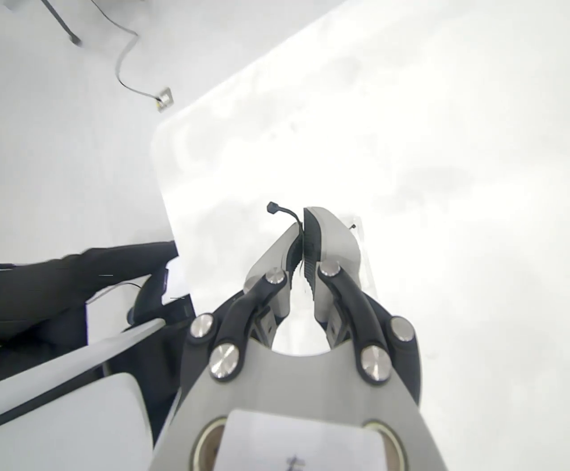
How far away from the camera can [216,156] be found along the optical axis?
0.319 meters

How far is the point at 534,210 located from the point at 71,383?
60.2cm

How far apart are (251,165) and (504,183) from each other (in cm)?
31.5

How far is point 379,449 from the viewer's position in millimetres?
44

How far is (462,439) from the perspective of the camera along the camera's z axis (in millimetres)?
216

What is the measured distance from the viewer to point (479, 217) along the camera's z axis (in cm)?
20.5

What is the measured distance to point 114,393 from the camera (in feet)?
1.013

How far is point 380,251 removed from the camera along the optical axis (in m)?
0.241

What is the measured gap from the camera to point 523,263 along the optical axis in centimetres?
19.3

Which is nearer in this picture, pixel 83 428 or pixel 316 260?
pixel 316 260

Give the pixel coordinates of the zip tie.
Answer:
[287, 212]

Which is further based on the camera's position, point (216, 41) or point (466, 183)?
point (216, 41)

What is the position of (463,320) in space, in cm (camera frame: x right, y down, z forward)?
(19.9, 9.4, 21.3)

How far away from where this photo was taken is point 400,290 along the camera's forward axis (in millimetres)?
234

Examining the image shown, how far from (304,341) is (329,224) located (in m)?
0.223

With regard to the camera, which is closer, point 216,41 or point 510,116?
point 510,116

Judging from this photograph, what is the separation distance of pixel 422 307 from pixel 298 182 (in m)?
0.219

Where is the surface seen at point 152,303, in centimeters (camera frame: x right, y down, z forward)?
(-47.0, 23.9, 78.3)
